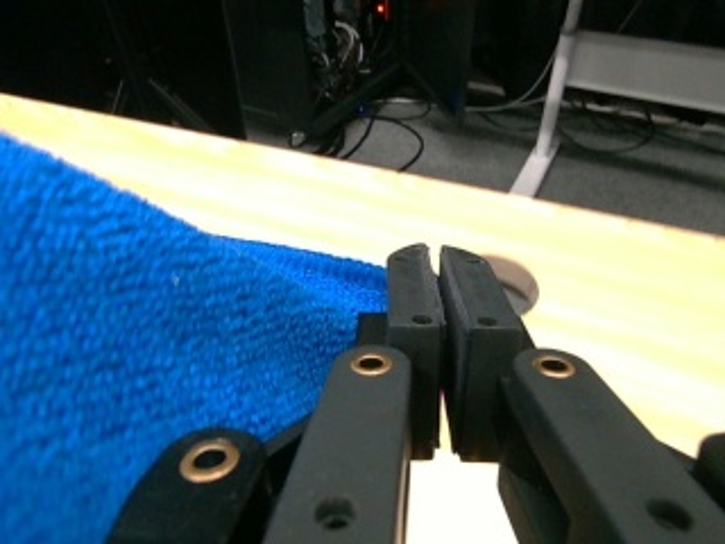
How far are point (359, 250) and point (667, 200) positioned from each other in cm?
137.0

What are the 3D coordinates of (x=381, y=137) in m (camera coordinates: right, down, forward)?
(0.067, -0.455, 1.663)

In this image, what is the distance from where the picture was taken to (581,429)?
5.6 cm

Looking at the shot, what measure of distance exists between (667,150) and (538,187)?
0.530 meters

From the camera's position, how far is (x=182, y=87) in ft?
4.570

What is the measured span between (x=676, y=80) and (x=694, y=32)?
14.82 inches

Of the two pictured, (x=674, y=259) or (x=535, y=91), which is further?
(x=535, y=91)

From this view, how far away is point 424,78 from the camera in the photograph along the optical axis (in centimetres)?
165.1

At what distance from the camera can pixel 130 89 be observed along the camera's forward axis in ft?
4.466

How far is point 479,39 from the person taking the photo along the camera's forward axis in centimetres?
172.0

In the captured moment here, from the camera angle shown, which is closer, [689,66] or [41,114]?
[41,114]

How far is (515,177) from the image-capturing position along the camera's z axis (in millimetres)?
1443

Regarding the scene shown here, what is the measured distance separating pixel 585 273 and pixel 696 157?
5.175ft

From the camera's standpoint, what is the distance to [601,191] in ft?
4.507

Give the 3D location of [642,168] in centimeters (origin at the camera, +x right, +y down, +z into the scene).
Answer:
(85.4, -31.5, 144.5)

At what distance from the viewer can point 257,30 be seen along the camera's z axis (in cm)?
135.7

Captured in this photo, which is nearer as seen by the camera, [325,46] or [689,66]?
[689,66]
